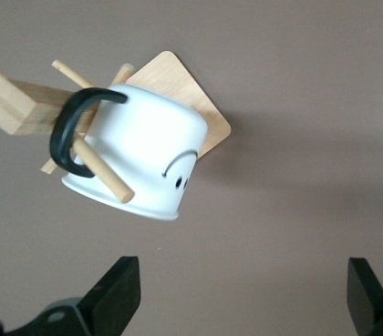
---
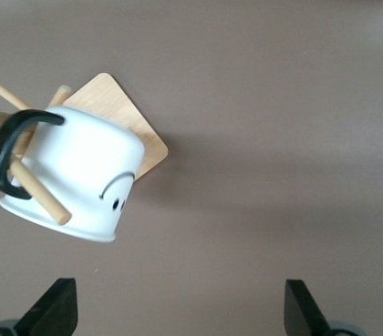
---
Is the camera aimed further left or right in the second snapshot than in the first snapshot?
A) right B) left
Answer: A
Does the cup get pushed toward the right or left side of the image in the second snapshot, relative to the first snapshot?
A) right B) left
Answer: B
